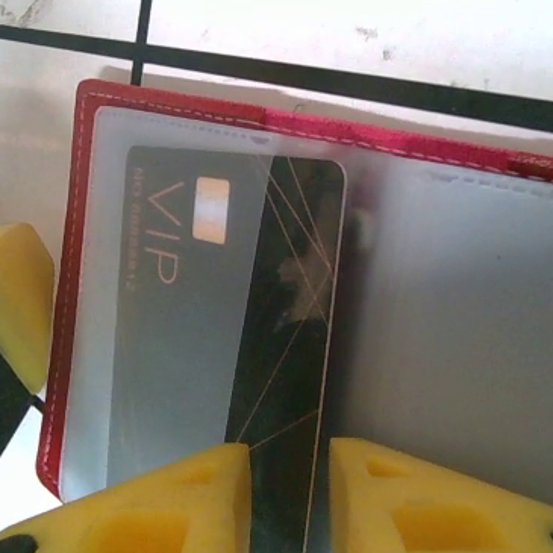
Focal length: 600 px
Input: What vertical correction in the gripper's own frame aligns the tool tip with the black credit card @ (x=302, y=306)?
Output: Up by 2.3 cm.
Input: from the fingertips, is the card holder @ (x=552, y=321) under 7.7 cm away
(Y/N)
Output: Y.
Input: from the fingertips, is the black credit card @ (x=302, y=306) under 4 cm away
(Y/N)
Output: Y.
